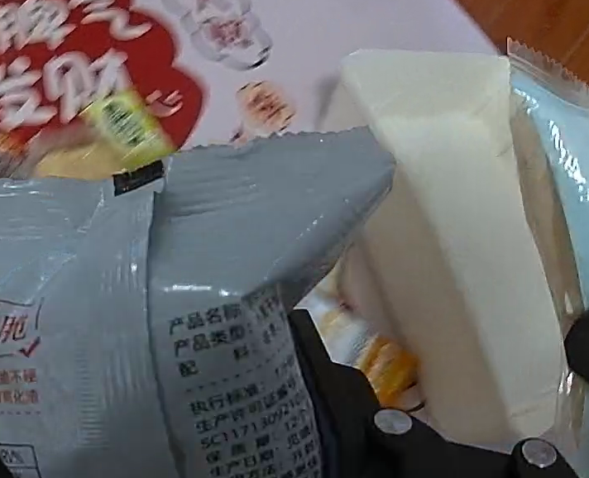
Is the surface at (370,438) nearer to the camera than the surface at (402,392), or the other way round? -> The surface at (370,438)
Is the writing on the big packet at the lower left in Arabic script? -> No, it's in Chinese characters.
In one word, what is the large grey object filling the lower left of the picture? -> Packet
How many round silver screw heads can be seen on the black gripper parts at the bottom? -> There are two silver screw heads.
